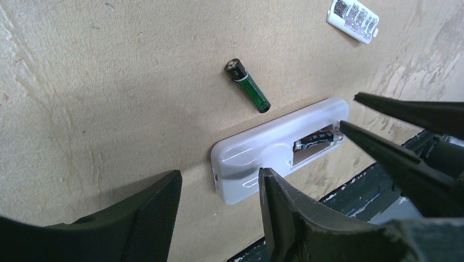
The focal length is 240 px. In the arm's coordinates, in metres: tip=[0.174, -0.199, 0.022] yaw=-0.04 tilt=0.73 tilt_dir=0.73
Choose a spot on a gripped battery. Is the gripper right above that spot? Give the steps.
Gripped battery: at (234, 68)
Where the gripper would land: (221, 170)
Error right in the image ≈ 0.011 m
Error up in the image ≈ 0.062 m
Image right, in the arm's axes = (cos(yaw), sin(yaw)) = (cos(-0.04), sin(-0.04)) = (0.999, -0.040)
Image up, in the arm's axes = (-sin(yaw), cos(yaw)) = (0.040, 0.999)
Move = error right · image right + error up · image up = 0.011 · (0.999, -0.040) + 0.062 · (0.040, 0.999) = (0.013, 0.061) m
Target = tip + move = (0.174, -0.199) + (0.013, 0.061) = (0.187, -0.138) m
Distance to move = √(0.013² + 0.061²) = 0.062 m
Lined up (within 0.02 m)? 0.062 ≥ 0.02, so no
